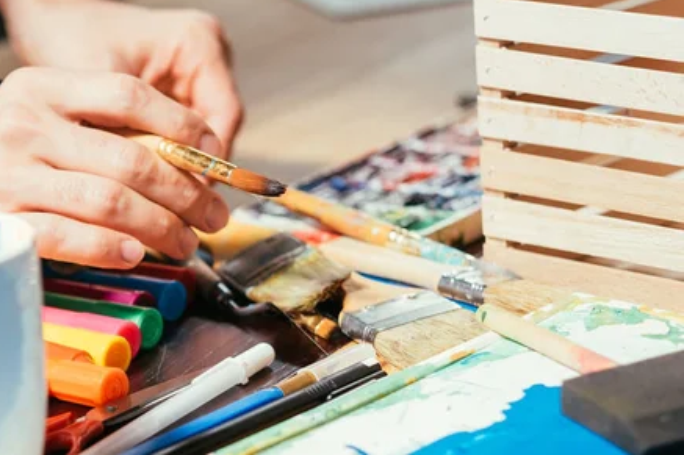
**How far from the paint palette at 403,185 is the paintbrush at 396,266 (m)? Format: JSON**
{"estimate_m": 0.106}

